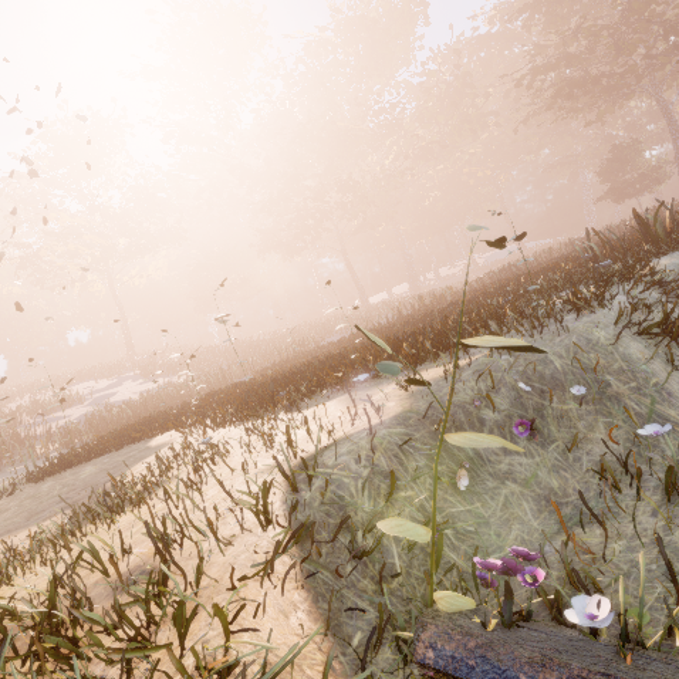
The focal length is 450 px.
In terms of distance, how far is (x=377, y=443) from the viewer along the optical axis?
4.00 m

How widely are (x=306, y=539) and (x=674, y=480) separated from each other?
2633 millimetres

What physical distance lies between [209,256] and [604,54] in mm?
41897

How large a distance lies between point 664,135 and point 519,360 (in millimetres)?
66342

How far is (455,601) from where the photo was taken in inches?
92.8

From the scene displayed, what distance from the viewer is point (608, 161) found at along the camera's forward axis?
43.3 meters

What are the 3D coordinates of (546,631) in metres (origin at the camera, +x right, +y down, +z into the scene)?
(0.96, 1.37, 2.23)

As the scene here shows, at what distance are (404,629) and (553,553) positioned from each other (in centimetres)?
132

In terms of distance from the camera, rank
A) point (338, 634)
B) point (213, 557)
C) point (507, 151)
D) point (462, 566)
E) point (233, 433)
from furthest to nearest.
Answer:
point (507, 151) → point (233, 433) → point (462, 566) → point (213, 557) → point (338, 634)

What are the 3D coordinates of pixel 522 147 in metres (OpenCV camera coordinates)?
(24.61, -26.28, 63.07)

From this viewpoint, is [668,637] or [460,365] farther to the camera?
[460,365]

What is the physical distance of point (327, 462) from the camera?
3.76 meters

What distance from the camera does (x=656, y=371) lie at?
463cm

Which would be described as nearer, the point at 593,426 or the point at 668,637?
the point at 668,637

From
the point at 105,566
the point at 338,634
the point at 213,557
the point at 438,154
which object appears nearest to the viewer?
the point at 338,634

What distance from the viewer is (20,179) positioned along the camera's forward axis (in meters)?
43.6

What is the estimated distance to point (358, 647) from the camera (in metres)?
2.70

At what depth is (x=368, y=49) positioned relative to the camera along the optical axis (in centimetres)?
5104

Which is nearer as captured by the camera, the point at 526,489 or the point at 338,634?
the point at 338,634

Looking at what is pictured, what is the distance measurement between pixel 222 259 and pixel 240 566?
54163mm

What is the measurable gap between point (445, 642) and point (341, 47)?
195 feet

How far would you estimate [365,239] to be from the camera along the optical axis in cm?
7409

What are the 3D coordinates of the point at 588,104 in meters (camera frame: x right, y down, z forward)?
(21.62, -20.59, 40.76)
